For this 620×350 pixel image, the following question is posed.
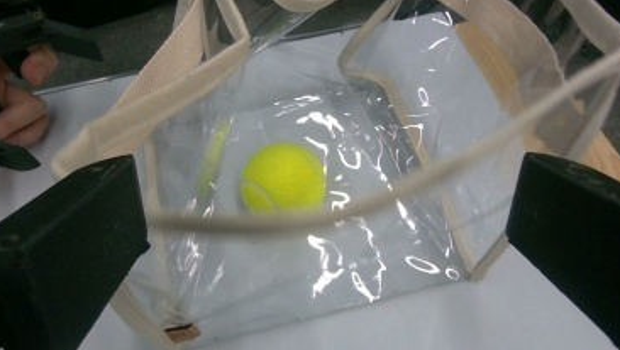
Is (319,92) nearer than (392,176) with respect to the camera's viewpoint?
No

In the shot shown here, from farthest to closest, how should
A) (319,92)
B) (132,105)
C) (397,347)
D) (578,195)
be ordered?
(319,92) → (397,347) → (132,105) → (578,195)

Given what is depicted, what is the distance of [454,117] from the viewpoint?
0.37m

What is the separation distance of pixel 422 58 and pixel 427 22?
57mm

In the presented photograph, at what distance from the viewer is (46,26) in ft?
0.86

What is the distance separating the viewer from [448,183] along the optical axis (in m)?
0.34

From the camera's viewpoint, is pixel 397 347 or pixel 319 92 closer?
pixel 397 347

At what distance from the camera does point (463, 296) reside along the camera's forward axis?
29.7 centimetres

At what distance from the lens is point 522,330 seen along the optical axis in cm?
28.9

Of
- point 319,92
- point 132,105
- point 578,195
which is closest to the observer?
point 578,195

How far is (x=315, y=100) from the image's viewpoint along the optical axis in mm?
374

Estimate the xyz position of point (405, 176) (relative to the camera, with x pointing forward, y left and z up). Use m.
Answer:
(0.333, -0.085, -0.002)

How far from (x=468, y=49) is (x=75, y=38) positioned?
1.240ft

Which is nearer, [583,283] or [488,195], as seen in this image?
[583,283]

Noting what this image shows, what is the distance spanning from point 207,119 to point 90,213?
31.0 centimetres

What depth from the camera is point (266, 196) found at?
284mm

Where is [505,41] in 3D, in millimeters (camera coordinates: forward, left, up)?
(251, -132, 91)

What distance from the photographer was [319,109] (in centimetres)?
37.0

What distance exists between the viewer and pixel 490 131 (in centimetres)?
36.3

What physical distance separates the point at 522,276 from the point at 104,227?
328mm

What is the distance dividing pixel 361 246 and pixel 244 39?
7.72 inches

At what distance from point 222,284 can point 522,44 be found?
274 mm

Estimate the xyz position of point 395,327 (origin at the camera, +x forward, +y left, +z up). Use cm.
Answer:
(28.6, -6.6, -11.8)
